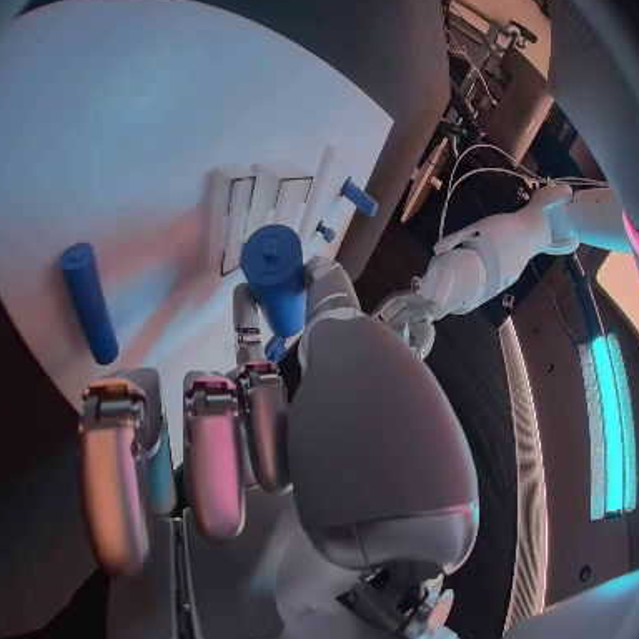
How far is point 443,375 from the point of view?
1.42 metres

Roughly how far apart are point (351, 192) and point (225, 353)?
0.643ft

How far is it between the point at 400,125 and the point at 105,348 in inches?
16.23

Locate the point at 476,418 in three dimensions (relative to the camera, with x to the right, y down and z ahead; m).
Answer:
(1.187, 0.552, 1.379)

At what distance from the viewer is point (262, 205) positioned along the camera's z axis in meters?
0.13

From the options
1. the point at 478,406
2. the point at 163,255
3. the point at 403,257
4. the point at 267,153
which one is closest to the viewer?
the point at 163,255

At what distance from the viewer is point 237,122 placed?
0.313ft

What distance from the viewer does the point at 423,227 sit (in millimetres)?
2360

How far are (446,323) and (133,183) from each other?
215.7cm

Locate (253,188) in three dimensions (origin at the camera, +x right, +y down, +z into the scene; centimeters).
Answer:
(-3.6, -6.0, 11.7)

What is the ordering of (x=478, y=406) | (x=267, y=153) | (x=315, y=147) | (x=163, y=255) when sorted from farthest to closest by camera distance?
1. (x=478, y=406)
2. (x=315, y=147)
3. (x=267, y=153)
4. (x=163, y=255)

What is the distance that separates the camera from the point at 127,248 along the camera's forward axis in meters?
0.08

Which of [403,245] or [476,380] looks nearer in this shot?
[476,380]

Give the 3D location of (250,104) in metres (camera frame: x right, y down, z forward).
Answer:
(-0.033, -0.092, 0.095)

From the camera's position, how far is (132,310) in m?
0.10

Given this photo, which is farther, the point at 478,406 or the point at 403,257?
the point at 403,257

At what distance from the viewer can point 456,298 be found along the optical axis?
0.33 metres

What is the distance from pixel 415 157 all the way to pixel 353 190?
42.0 centimetres

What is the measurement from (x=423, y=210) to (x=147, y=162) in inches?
107.53

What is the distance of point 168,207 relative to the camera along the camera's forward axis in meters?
0.09

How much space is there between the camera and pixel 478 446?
1234 mm

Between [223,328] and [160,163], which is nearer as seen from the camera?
[160,163]
